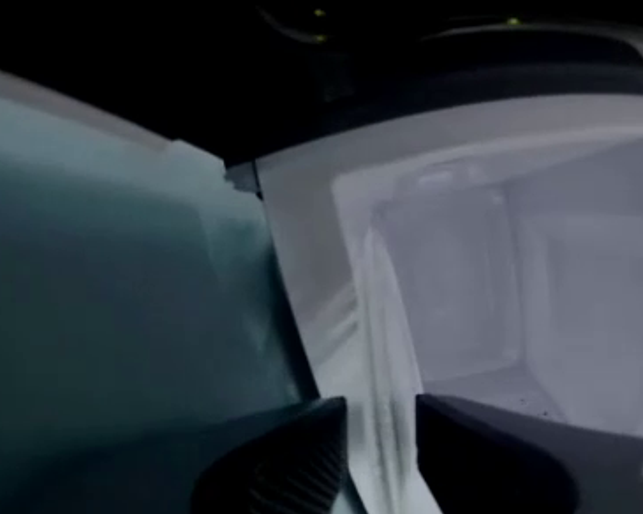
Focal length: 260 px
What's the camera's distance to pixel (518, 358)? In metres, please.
Looks like 0.295 m.
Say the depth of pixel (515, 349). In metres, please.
Pixel (515, 349) sits about 0.300 m away.
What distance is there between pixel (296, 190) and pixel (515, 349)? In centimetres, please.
The distance is about 38.2 cm.
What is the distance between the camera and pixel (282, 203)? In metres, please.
0.101 m or so.
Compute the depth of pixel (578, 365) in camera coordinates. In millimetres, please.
The camera is 173 mm from pixel (578, 365).
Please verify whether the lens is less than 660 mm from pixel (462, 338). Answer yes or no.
Yes.
